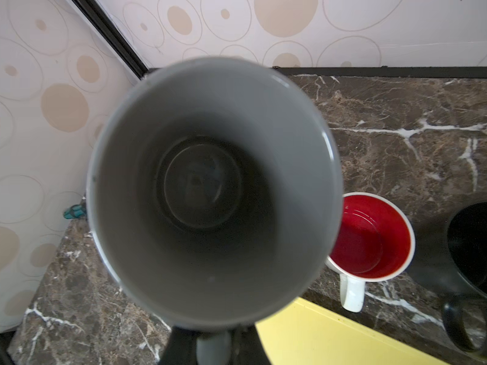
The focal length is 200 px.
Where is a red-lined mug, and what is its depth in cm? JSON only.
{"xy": [372, 254], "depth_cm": 26.0}
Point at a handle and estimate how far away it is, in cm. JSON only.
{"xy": [352, 285], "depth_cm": 21.1}
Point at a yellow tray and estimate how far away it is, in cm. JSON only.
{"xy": [305, 335], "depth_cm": 26.2}
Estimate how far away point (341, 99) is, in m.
0.35
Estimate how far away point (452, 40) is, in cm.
30.1
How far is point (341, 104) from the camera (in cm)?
34.9
